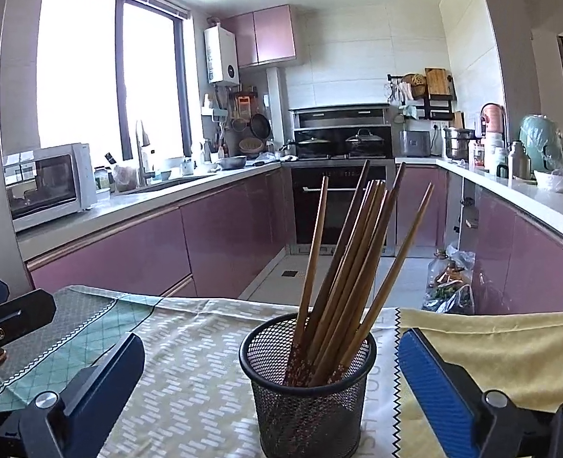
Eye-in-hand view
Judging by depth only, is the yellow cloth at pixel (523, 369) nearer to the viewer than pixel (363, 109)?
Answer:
yes
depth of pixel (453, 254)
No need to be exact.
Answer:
155 centimetres
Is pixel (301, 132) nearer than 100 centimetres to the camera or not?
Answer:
no
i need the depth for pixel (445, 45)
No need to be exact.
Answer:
228 centimetres
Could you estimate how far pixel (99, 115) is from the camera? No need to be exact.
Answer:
156 centimetres
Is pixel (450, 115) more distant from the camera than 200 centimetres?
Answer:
yes
